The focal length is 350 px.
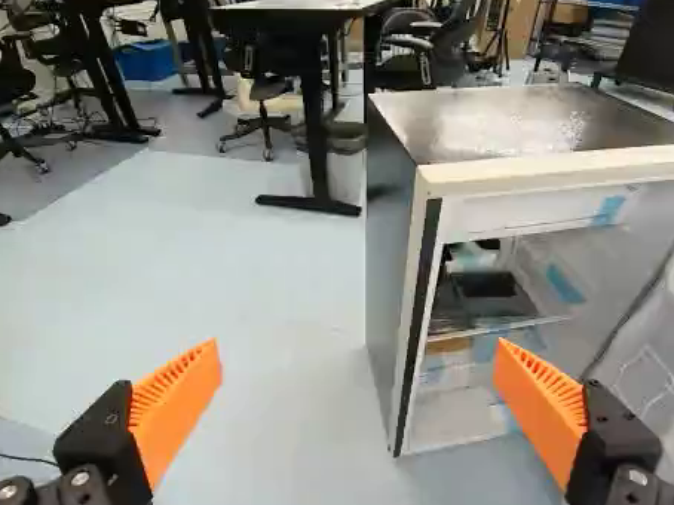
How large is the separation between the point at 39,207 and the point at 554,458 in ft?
8.70

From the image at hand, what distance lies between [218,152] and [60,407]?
6.249 ft

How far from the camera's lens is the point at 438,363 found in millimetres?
832

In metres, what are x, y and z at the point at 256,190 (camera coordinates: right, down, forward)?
(-0.459, -0.350, 2.094)

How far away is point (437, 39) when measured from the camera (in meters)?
1.58

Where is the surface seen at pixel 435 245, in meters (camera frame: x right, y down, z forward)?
(0.139, -0.009, 0.490)

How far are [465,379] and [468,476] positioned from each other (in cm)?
23.5

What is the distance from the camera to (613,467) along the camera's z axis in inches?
3.97

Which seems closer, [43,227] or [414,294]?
[414,294]

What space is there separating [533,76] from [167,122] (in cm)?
362.6

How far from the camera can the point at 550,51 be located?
4.01 m

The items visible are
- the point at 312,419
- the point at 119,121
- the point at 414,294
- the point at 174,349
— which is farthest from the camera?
the point at 119,121

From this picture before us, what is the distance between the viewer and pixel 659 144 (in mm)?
474

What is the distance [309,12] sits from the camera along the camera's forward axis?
42.20 inches

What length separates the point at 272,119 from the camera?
274.1cm

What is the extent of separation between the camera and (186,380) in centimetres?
15.0

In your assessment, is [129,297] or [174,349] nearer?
[174,349]

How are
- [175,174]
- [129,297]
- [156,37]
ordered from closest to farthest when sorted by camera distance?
[129,297], [175,174], [156,37]

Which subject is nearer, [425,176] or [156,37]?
[425,176]

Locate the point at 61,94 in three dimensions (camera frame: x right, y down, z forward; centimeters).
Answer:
(-266.2, -152.8, 363.9)

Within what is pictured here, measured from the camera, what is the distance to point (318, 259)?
156.1cm

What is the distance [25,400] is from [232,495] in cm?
75.5

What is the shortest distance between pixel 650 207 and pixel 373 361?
0.75 metres
